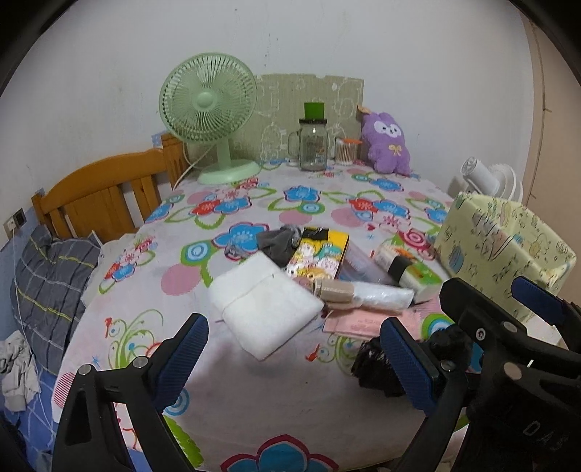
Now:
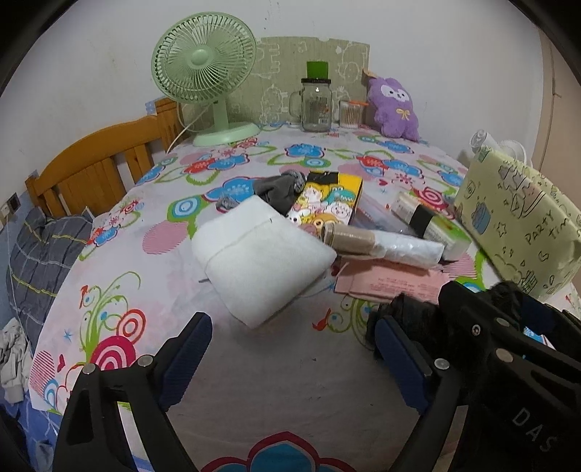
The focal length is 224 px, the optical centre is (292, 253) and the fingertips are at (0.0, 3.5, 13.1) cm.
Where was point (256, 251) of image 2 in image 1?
[262, 301]
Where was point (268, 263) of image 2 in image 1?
[271, 311]
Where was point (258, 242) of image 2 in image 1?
[263, 294]
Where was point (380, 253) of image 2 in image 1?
[358, 303]
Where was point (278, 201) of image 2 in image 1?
[278, 255]
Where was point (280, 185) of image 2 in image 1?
[280, 241]
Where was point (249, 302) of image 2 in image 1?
[258, 341]
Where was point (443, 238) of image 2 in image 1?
[414, 285]
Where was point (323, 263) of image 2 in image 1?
[313, 311]
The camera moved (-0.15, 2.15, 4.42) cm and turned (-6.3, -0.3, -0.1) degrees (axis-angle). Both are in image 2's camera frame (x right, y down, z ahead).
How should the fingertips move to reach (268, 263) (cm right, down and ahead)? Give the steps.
In image 1: (271, 311)
Lens distortion: too large to triangulate
Estimated depth ≈ 13.7 cm
Right of the camera = (x - centre x) * depth / focal length = (268 - 292) * 13.7 / 224 = -1.5 cm
Down from the camera = (y - centre y) * depth / focal length = (263 - 253) * 13.7 / 224 = 0.6 cm
From the fingertips = (right, down, depth) - fingertips = (-1.5, 0.6, 13.7) - (0.0, 3.5, 13.1) = (-1.5, -2.9, 0.6) cm
Would the fingertips close on that exact spot? no
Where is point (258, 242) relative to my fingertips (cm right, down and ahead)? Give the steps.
In image 1: (263, 294)
Lens distortion: small
Corrected for the turn = (263, 294) rotated by (6.3, 0.3, 0.1) degrees = (265, 269)
Disparity in y = 269 - 242 = 27 px
Pixels from centre = 269 - 253 = 16 px
Depth = (focal length * move down - pixels from centre * move ahead) / disparity = (224 * 2.15 - 16 * 4.42) / 27 = (481.6 - 70.72) / 27 = 410.88 / 27 = 15.2 cm
Right of the camera = (x - centre x) * depth / focal length = (258 - 292) * 15.2 / 224 = -2.3 cm
Down from the camera = (y - centre y) * depth / focal length = (242 - 253) * 15.2 / 224 = -0.7 cm
From the fingertips = (right, down, depth) - fingertips = (-2.3, -0.7, 15.2) - (0.0, 3.5, 13.1) = (-2.3, -4.2, 2.1) cm
Would the fingertips close on that exact spot? no
